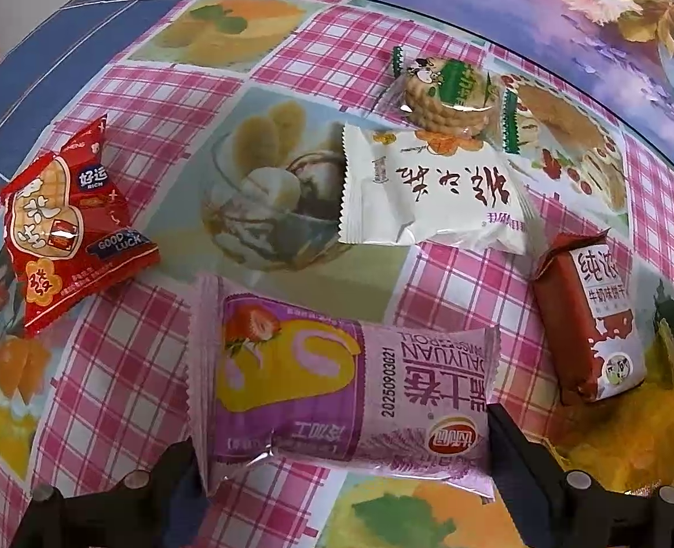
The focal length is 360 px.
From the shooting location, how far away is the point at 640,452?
0.080m

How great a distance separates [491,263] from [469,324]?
0.100 ft

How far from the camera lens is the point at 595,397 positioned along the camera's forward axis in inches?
4.07

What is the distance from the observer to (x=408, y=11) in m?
0.227

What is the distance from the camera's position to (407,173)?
5.48 inches

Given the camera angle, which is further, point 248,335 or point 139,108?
point 139,108

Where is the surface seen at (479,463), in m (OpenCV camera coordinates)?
(0.041, 0.054, 0.086)

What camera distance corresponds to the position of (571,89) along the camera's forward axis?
208 mm

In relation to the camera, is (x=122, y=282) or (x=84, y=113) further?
(x=84, y=113)

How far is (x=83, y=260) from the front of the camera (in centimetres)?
11.7

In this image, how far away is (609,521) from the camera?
0.044 m

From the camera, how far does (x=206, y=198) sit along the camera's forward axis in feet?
0.492

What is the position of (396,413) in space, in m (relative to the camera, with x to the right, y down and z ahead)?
(0.015, 0.036, 0.085)

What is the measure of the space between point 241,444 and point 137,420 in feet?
0.222

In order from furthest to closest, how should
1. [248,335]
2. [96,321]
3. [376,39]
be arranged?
[376,39] → [96,321] → [248,335]

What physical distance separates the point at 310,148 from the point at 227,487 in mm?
150
